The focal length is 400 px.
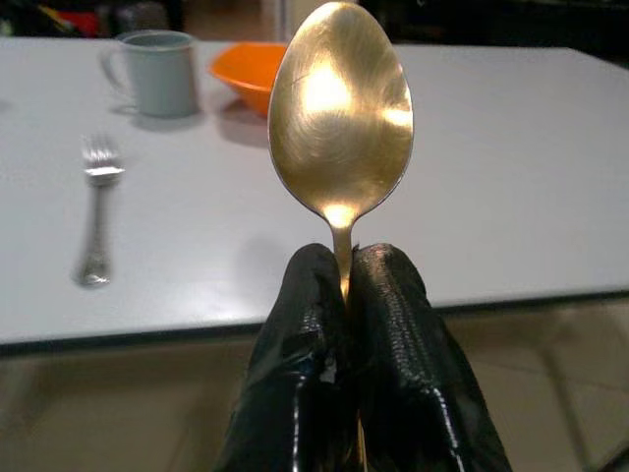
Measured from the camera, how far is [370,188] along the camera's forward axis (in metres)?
0.115

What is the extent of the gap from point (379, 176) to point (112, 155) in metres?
0.324

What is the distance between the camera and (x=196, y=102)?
458mm

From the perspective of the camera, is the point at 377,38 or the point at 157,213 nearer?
the point at 377,38

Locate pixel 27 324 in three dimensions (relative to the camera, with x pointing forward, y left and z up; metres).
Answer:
(0.215, 0.156, -0.049)

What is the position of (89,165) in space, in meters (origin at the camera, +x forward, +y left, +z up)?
(0.346, 0.196, 0.058)

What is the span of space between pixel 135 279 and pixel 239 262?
63 millimetres

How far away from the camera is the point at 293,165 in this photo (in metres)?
0.115

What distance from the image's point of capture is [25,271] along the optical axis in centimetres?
24.6

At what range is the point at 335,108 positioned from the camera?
116mm

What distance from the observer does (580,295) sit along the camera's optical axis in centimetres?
25.4

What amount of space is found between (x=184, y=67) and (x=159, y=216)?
8.55 inches

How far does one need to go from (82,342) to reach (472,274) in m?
0.232

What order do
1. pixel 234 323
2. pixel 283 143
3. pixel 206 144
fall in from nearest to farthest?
pixel 283 143
pixel 234 323
pixel 206 144

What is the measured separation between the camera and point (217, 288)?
24.0 centimetres

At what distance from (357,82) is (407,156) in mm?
26

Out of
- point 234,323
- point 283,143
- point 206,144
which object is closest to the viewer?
point 283,143

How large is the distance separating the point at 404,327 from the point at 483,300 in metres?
0.200

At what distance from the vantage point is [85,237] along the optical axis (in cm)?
27.2

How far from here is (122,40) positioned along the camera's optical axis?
41.8 centimetres

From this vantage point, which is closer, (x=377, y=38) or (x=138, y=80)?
(x=377, y=38)

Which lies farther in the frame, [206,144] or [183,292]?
[206,144]

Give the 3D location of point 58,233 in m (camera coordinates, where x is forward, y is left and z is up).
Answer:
(0.275, 0.177, 0.000)
